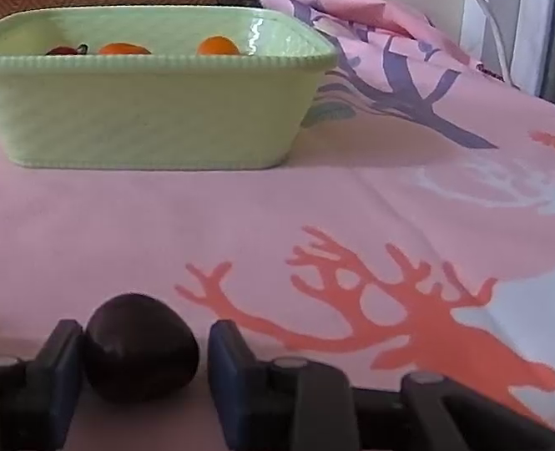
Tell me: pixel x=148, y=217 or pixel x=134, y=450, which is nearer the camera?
pixel x=134, y=450

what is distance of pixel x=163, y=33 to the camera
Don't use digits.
thirty-eight centimetres

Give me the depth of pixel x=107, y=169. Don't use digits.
twenty-six centimetres

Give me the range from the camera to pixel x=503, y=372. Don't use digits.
seventeen centimetres

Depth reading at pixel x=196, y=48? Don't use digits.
thirty-eight centimetres

